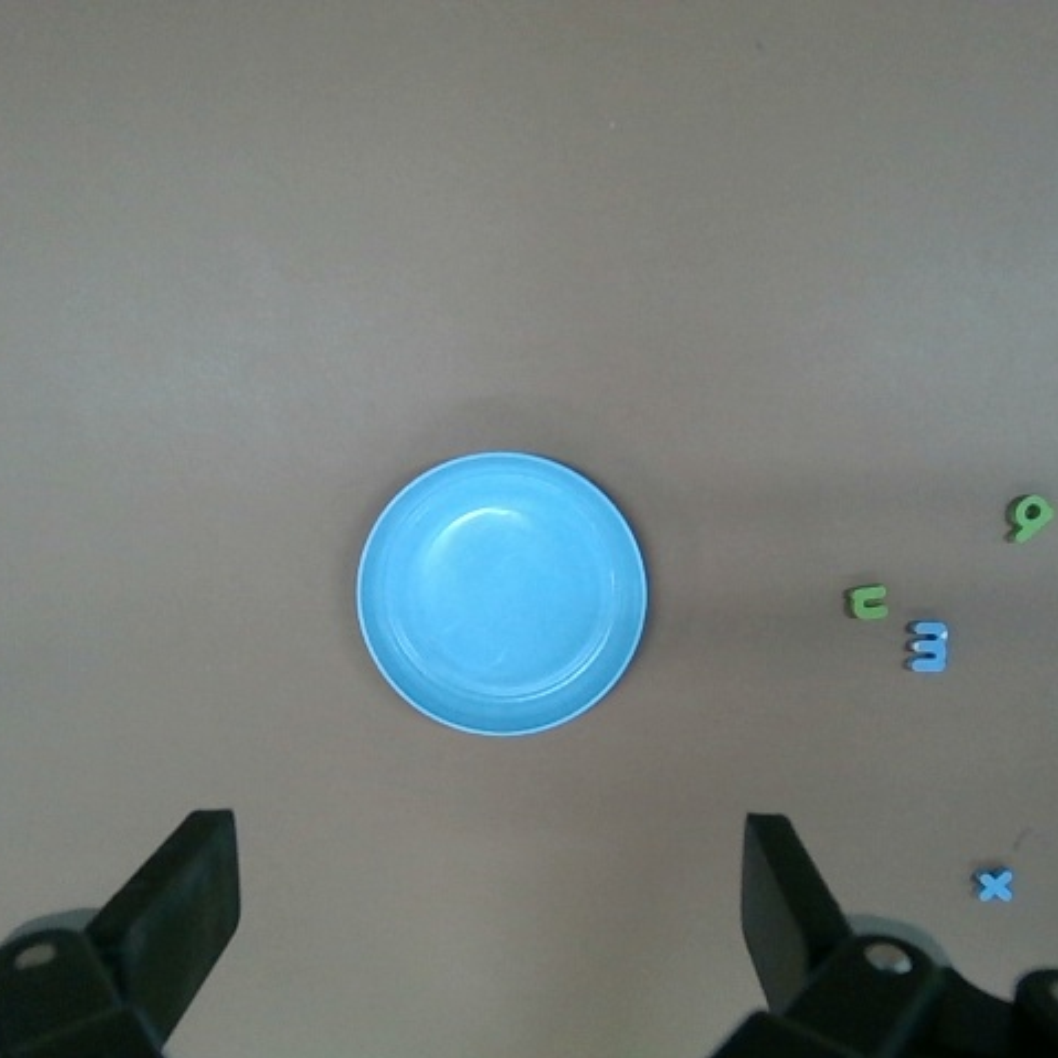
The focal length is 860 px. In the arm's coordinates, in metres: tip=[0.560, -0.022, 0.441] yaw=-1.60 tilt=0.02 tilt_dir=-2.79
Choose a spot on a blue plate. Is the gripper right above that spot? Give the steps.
Blue plate: pixel (500, 590)
Going straight down, the gripper lands at: (525, 561)
Error right in the picture ≈ -0.018 m
Error up in the picture ≈ -0.021 m
Picture right, in the arm's axes = (cos(yaw), sin(yaw)) = (cos(-1.60), sin(-1.60)) = (-0.029, -1.000)
Picture up, in the arm's axes = (-sin(yaw), cos(yaw)) = (1.000, -0.029)
Move = error right · picture right + error up · picture up = -0.018 · (-0.029, -1.000) + (-0.021) · (1.000, -0.029) = (-0.020, 0.019) m
New position = tip + move = (0.560, -0.022) + (-0.020, 0.019) = (0.540, -0.003) m
Distance to move = √((-0.020)² + 0.019²) = 0.028 m
Lined up (within 0.02 m)? 0.028 ≥ 0.02, so no
